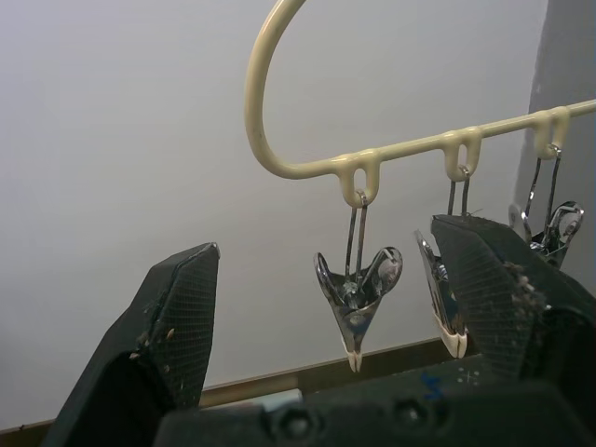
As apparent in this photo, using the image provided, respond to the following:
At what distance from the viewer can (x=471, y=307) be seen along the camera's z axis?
85 millimetres

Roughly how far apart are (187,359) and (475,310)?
64 mm

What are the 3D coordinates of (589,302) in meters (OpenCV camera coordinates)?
(0.050, 0.015, 0.062)

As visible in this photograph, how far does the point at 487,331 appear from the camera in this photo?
0.077 meters

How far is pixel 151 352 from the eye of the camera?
63 millimetres

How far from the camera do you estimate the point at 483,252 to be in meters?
0.077

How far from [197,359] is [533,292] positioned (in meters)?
0.070

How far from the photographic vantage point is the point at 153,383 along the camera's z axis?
0.215 ft

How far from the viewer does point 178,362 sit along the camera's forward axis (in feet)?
0.236

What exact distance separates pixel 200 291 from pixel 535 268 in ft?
0.237

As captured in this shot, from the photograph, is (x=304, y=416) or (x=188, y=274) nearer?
(x=304, y=416)

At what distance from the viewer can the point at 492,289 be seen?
2.91 inches

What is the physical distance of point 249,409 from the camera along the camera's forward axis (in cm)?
5.5

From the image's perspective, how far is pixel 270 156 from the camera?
0.345ft

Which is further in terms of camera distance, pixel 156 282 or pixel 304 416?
pixel 156 282

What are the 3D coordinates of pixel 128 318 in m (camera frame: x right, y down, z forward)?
(-0.031, 0.019, 0.067)

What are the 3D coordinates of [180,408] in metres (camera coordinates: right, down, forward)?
(-0.023, 0.038, 0.071)

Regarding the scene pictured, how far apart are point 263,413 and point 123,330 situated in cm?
3.0

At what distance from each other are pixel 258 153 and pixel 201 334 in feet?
0.165
